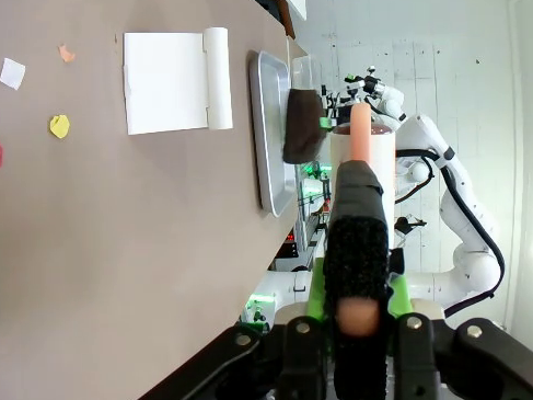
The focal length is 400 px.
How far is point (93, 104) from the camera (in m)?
0.305
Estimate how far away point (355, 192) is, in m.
0.128
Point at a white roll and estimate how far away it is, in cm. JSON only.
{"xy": [219, 111], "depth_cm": 40.0}
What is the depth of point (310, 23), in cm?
398.6
